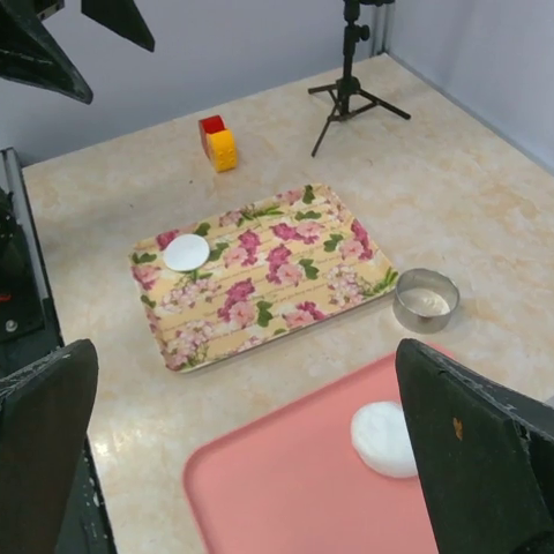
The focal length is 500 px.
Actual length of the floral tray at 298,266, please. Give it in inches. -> 12 in
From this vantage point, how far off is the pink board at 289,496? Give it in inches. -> 18 in
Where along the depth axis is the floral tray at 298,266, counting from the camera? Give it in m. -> 0.64 m
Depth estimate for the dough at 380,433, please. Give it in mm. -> 459 mm
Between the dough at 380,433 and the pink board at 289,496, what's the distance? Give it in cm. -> 10 cm
